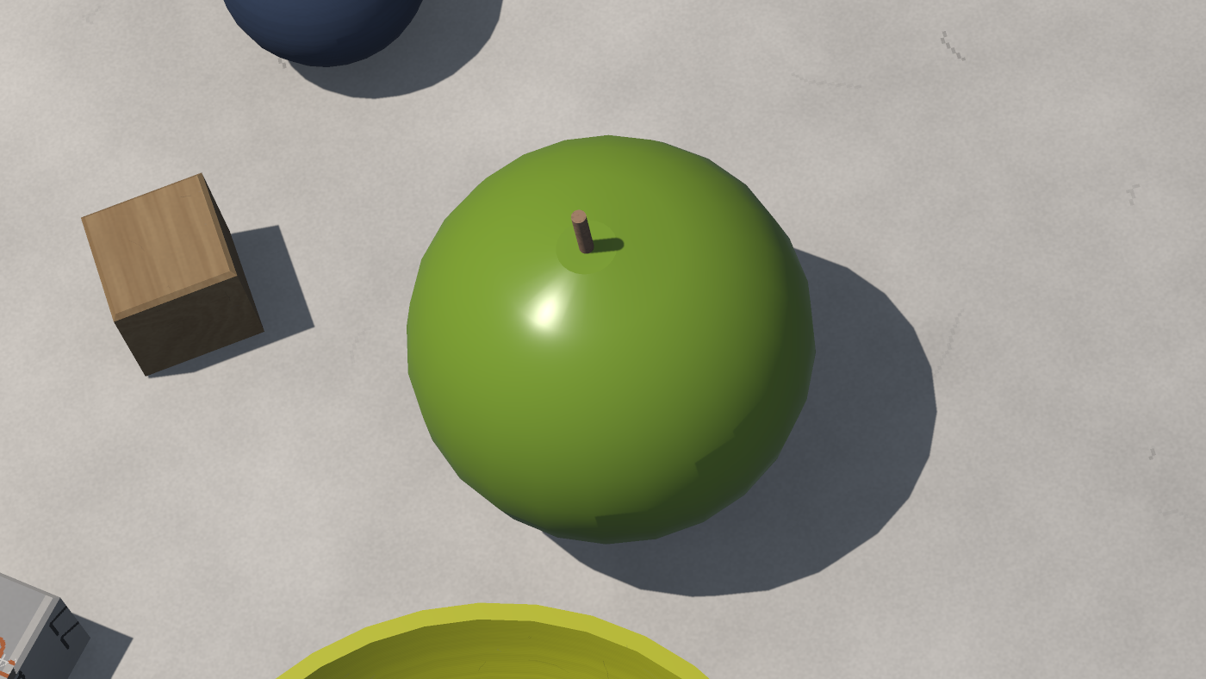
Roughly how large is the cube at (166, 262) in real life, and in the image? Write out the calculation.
Physical span ≈ 3.3 cm
Edges: (141, 194), (201, 355)
Span in the image = sqrt((201 - 141)^2 + (355 - 194)^2) = 172 px
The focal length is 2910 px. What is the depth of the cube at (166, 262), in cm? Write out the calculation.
Depth = focal length * physical span / span in the image = 2910 * 3.3 / 172 = 55.8 cm
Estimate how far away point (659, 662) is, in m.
0.479
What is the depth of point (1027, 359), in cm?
53.5
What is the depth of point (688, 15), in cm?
57.9
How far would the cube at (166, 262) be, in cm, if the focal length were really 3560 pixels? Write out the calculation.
Depth = focal length * physical span / span in the image = 3560 * 3.3 / 172 = 68.3 cm
